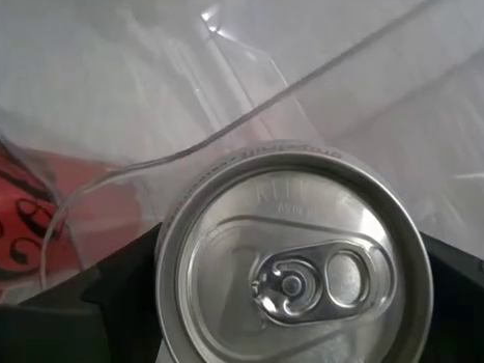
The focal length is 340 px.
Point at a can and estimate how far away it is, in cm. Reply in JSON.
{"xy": [295, 281], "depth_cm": 7.9}
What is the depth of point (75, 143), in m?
0.25
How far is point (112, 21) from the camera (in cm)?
24.3
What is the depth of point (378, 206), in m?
0.08
